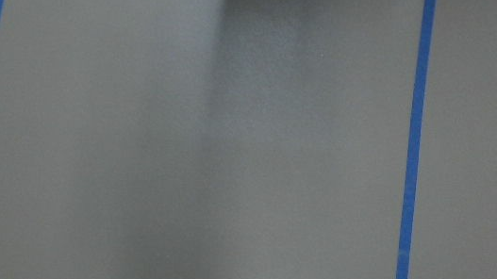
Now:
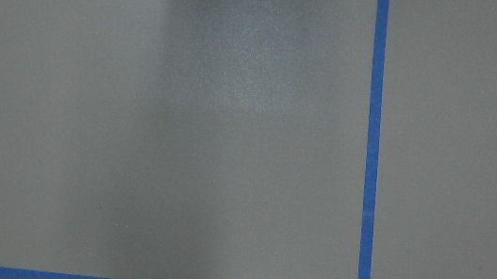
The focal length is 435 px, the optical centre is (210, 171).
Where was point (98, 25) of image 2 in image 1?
[144, 59]
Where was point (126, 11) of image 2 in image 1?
[172, 46]
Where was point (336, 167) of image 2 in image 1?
[372, 204]
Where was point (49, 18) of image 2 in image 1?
[97, 50]
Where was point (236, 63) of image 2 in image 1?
[277, 100]
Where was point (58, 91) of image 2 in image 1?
[104, 122]
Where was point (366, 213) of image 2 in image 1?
[401, 251]
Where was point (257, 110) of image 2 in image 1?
[297, 146]
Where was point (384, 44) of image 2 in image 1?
[422, 86]
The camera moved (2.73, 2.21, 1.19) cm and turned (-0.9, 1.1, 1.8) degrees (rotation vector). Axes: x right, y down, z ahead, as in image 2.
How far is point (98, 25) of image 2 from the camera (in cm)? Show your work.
Same point in image 1: (144, 59)
Lens distortion: small
Corrected for the turn = (144, 59) rotated by (0.9, -1.1, -1.8) degrees = (132, 54)
Disparity in x = 132 - 98 = 34 px
Pixels from centre = 132 - 210 = -78 px
Depth = (focal length × move right - pixels from centre × move ahead) / disparity = (435 × 2.73 - (-78) × 1.19) / 34 = (1187.55 - (-92.82)) / 34 = 1280.37 / 34 = 37.7 cm
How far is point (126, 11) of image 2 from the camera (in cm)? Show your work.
Same point in image 1: (172, 46)
Lens distortion: small
Corrected for the turn = (172, 46) rotated by (0.9, -1.1, -1.8) degrees = (159, 40)
Disparity in x = 159 - 126 = 33 px
Pixels from centre = 159 - 210 = -51 px
Depth = (focal length × move right - pixels from centre × move ahead) / disparity = (435 × 2.73 - (-51) × 1.19) / 33 = (1187.55 - (-60.69)) / 33 = 1248.24 / 33 = 37.8 cm
